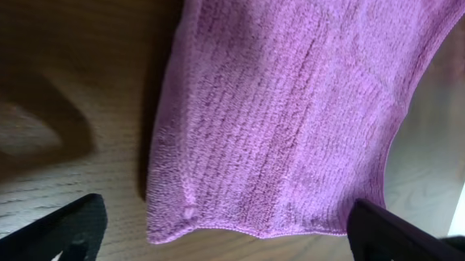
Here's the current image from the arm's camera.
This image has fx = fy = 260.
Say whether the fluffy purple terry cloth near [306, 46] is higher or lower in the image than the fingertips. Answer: higher
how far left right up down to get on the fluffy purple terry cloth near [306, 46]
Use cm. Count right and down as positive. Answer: (5.5, -3.7)
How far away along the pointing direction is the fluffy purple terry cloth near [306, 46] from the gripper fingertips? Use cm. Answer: 10.8
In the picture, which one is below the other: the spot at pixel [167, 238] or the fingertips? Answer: the spot at pixel [167, 238]
